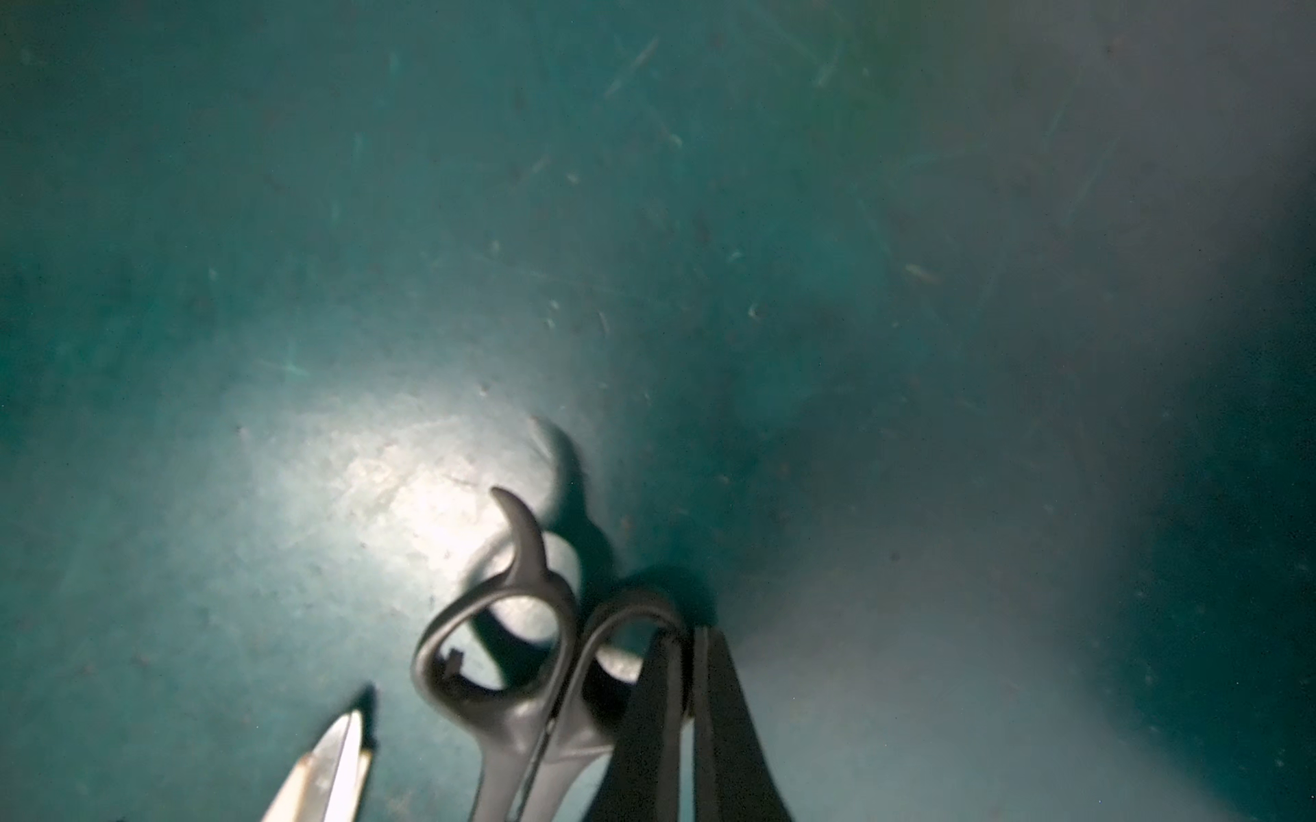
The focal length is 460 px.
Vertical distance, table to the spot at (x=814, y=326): 0mm
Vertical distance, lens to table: 87mm
